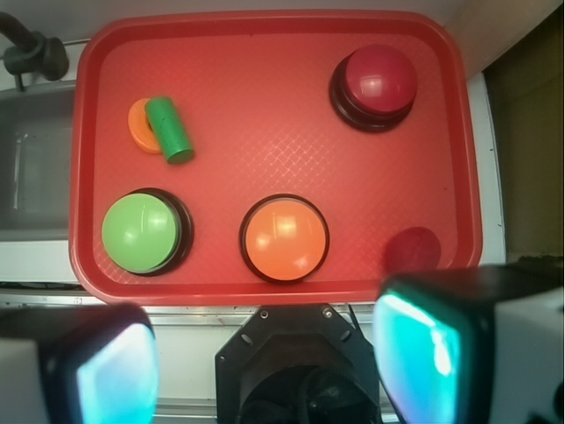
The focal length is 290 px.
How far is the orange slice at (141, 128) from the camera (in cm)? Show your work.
True span ≈ 5.2 cm
Opposite edges: (136, 102), (147, 152)
Apparent span = √((147 - 136)² + (152 - 102)²) = 51 px
Distance = focal length · true span / apparent span = 290 · 5.2 / 51 = 29.6 cm
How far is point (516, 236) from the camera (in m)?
0.293
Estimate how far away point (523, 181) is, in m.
0.282
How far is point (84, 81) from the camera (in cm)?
28.3
